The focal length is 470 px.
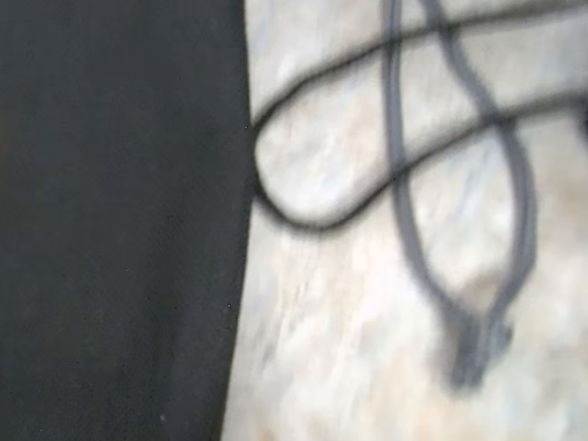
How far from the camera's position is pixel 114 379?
0.094 metres

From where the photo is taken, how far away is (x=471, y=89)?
13.6 cm

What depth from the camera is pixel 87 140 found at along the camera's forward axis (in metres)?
0.111

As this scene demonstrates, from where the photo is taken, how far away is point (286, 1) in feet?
0.454

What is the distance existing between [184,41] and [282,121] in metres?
0.032

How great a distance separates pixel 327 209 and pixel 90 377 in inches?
2.61

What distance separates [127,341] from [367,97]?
8.2 cm

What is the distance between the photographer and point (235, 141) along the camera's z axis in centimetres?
12.0

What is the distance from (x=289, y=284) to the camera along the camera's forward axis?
0.370 ft

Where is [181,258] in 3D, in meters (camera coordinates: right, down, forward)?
(-0.026, 0.008, 0.107)

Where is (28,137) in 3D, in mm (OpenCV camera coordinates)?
(-65, -20, 107)

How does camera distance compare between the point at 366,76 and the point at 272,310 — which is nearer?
the point at 272,310

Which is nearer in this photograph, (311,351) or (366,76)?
(311,351)

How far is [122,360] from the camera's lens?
9.6 centimetres

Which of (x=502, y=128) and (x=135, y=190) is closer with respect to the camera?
(x=135, y=190)

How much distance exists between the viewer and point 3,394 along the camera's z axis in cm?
8.7

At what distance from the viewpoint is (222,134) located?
4.71 inches

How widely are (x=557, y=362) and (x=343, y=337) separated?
0.044 metres

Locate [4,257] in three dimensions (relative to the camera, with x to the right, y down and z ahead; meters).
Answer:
(-0.066, 0.007, 0.097)

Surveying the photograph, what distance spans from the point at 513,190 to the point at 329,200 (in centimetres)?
4.1
